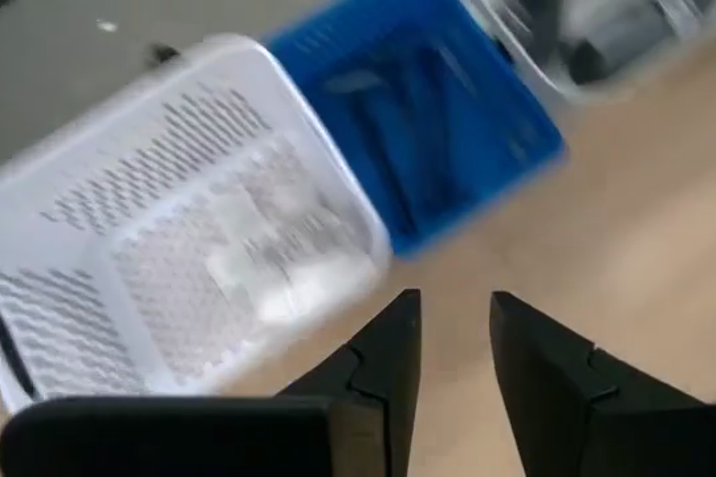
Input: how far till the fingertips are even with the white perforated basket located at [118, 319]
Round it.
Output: 0.15 m
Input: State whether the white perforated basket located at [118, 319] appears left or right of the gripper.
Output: left
